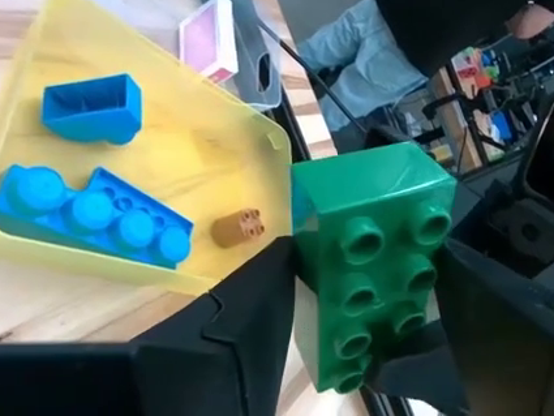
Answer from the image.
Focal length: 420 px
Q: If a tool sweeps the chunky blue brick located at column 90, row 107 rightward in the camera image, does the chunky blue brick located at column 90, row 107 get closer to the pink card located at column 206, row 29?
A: yes
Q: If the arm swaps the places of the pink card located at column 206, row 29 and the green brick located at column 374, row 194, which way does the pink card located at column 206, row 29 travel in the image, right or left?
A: right
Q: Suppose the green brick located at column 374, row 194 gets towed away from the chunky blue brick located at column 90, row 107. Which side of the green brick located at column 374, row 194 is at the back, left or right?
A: left
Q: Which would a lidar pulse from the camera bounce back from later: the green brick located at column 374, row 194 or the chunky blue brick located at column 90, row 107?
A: the chunky blue brick
